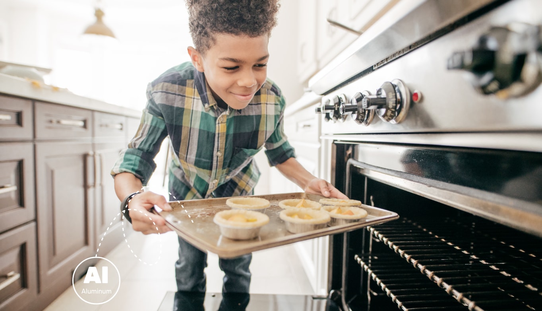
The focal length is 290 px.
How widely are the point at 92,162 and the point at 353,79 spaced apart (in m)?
1.44

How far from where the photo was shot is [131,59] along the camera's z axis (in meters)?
3.94

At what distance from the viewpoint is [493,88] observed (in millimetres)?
301

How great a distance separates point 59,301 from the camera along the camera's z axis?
1298 mm

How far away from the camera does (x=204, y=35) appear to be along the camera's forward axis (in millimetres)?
722

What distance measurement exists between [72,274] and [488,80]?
1.76m

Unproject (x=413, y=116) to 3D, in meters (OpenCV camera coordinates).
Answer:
(0.23, -0.06, 0.47)

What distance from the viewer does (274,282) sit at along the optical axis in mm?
1562

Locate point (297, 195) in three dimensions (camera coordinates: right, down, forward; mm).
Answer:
(79, 118, 865)

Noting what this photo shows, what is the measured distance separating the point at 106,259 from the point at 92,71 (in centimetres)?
320

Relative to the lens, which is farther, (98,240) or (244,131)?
(98,240)

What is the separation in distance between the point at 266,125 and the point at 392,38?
565 mm

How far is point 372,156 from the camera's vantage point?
669 mm

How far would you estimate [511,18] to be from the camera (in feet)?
0.97

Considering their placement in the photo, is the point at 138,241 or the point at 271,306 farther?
the point at 138,241

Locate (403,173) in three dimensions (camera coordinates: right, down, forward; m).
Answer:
(0.24, 0.03, 0.54)

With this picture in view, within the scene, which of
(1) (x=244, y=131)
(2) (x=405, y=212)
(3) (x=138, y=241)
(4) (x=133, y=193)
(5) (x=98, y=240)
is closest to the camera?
(4) (x=133, y=193)

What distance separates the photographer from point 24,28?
13.5 ft

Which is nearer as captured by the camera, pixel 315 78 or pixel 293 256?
pixel 315 78

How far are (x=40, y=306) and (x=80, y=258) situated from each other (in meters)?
0.31

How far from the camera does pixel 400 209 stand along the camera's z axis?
810 millimetres

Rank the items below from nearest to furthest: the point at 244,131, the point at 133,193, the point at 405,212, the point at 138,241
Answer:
the point at 133,193 → the point at 405,212 → the point at 244,131 → the point at 138,241

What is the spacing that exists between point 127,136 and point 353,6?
1.64 m
